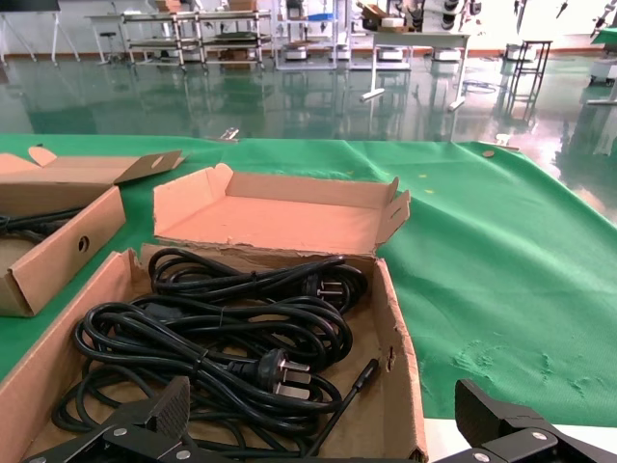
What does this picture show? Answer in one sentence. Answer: A robot gripper is positioned near an open cardboard box of coiled black power cables on a green-covered table, with another open box to the left and a workshop-like room behind.
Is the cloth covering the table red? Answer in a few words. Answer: No, it isn't.
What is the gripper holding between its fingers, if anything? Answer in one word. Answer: Nothing
The box wall at pixel (400,387) vs the short-flap box at pixel (58,251): is the first one farther from the camera? Answer: Nope.
What distance separates the spot at pixel (400,55) from the camera? Round it. Answer: Roughly 4.00 meters.
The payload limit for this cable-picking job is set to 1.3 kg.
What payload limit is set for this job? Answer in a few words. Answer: 1.3 kg
Can you measure the spot at pixel (495,370) to the spot at pixel (400,55)? Round it. Answer: Roughly 4.30 meters.
Say how far the box wall at pixel (400,387) is from the short-flap box at pixel (58,251). Round it. Answer: Roughly 0.34 meters.
